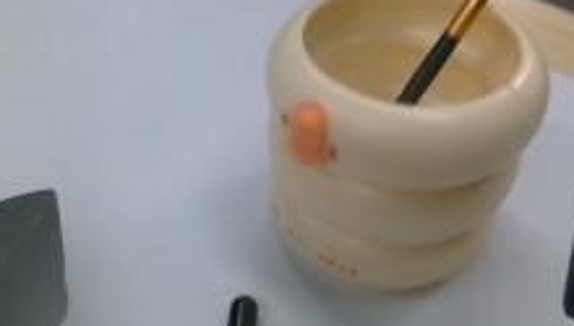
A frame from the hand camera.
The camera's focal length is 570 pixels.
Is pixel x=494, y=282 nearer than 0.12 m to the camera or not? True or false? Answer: False
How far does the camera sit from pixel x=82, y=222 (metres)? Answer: Measured from the camera, pixel x=82, y=222 is 0.270 m away.
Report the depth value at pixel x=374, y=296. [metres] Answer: From where the picture was taken, pixel x=374, y=296 is about 0.245 m away.
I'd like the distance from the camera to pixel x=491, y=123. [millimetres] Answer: Pixel x=491, y=123 has a depth from the camera of 183 mm.
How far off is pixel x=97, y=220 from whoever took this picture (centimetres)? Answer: Pixel x=97, y=220 is at a depth of 27.2 cm.
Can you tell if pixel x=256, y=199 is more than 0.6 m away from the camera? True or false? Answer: False
